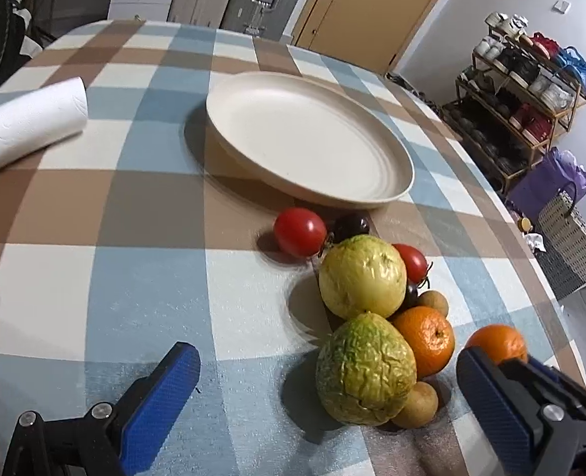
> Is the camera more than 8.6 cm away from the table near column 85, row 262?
yes
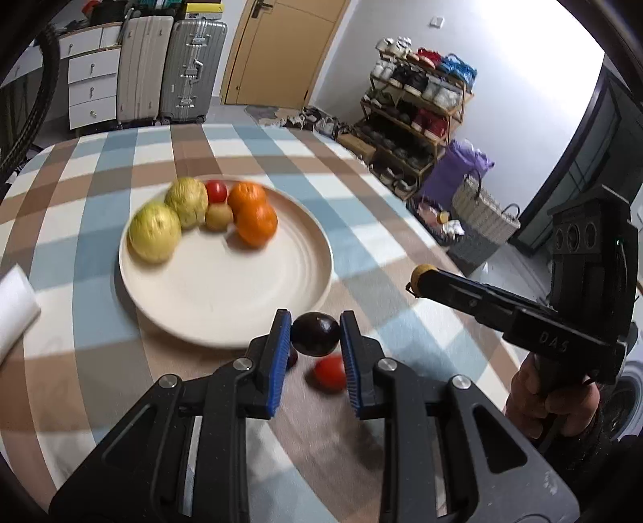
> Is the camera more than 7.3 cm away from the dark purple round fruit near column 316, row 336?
yes
